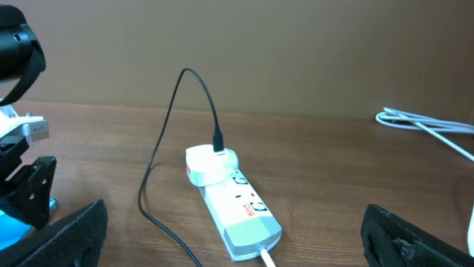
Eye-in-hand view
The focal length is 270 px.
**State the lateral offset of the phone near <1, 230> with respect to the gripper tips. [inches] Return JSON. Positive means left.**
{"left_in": 10.4}

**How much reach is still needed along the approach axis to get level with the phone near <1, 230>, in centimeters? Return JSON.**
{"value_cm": 14.3}

